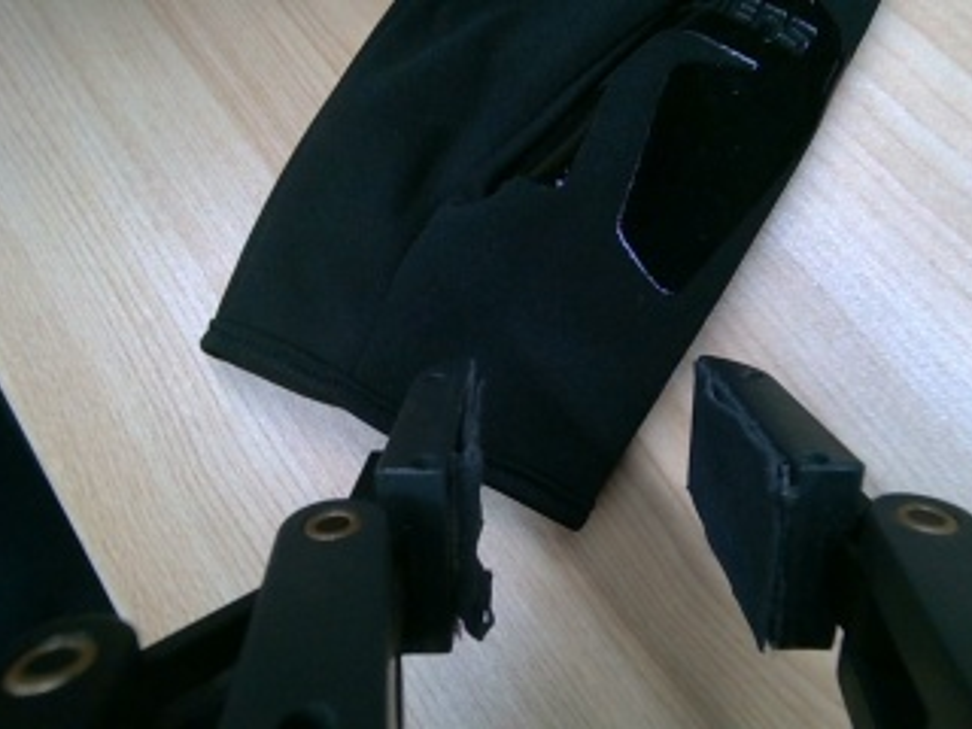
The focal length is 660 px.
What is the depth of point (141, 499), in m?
0.141
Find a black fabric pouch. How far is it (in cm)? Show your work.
Pixel: (548, 156)
Edges: (344, 78), (732, 272)
Apparent size = sqrt((732 - 344)^2 + (272 - 78)^2) = 434 px
True size: about 9.3 cm
Depth = focal length * true size / apparent size = 660 * 9.3 / 434 = 14.1 cm
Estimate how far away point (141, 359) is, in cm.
14.8
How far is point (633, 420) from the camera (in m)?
0.118
